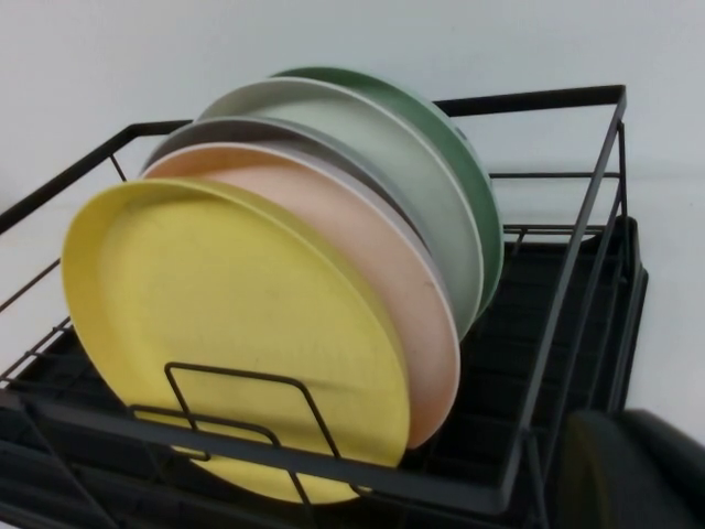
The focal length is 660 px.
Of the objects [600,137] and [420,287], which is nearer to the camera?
[420,287]

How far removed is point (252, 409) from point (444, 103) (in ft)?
0.825

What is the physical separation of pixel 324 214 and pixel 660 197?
347 millimetres

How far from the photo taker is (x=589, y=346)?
1.286 feet

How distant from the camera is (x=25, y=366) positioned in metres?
0.506

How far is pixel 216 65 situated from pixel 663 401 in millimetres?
489

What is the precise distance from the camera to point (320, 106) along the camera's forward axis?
0.315 metres

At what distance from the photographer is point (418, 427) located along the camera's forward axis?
0.321m

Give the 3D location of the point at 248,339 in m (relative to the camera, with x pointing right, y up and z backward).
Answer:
(-0.045, -0.032, -0.317)

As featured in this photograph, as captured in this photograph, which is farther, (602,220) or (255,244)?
(602,220)

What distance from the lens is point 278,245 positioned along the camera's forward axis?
0.278m

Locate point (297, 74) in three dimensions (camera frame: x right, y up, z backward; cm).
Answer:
(-2.3, 10.1, -33.9)

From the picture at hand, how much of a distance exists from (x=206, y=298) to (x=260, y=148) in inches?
3.16

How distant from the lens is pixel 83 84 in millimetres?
720

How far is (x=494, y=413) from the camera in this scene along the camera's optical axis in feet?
1.256

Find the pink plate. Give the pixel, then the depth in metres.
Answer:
(403, 289), 0.292 metres

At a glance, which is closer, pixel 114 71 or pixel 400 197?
pixel 400 197

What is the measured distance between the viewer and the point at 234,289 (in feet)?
0.999
